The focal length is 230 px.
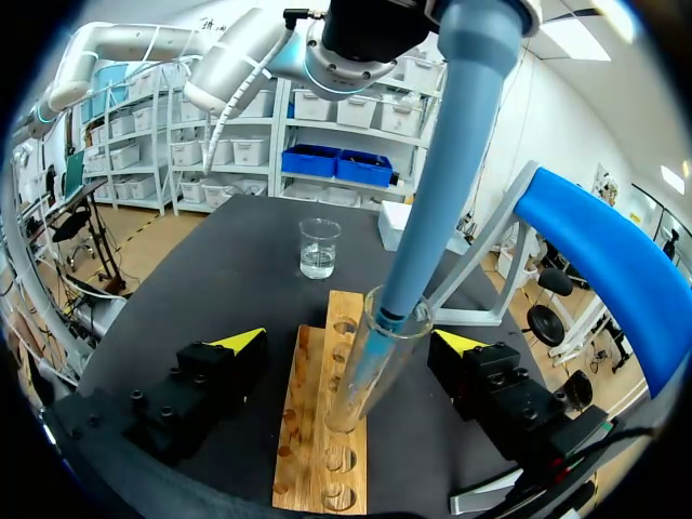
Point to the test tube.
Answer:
(373, 373)

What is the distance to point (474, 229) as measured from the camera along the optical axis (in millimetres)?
2438

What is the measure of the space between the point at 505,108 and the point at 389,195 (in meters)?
1.712

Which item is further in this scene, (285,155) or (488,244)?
(285,155)

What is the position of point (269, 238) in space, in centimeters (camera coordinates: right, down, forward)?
(-16.9, -3.0, 45.6)

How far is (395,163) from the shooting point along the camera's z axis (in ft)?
7.006

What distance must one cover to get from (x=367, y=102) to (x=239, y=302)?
4.923ft

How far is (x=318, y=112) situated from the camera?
140.1 centimetres

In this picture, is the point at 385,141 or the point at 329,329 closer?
the point at 329,329

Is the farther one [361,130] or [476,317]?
[361,130]

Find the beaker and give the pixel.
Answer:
[319, 247]

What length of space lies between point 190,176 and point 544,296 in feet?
13.173

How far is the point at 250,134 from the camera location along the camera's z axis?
1876 millimetres

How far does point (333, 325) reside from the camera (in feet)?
0.653

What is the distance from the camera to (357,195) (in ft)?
6.561

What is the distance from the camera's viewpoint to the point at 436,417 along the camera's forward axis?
0.652 feet

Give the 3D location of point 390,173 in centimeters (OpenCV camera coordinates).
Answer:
(29.6, -58.4, 159.8)

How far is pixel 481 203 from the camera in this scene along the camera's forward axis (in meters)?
2.308

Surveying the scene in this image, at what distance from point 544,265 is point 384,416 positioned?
3.217 meters
